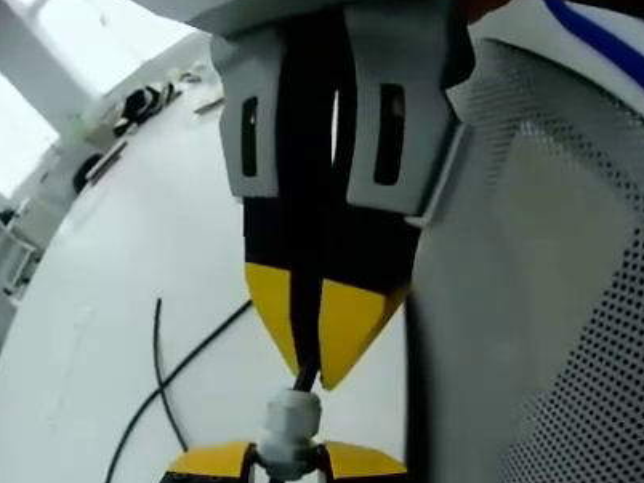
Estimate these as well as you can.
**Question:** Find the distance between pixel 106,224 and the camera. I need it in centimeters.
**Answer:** The camera is 73.7 cm from pixel 106,224.

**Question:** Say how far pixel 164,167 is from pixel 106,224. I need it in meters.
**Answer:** Looks like 0.210 m.

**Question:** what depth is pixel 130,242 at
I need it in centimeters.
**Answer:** Maybe 60.8 cm.

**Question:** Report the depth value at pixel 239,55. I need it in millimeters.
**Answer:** I'd estimate 98 mm.

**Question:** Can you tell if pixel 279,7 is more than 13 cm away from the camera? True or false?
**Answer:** false

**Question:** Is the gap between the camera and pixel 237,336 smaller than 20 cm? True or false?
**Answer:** false

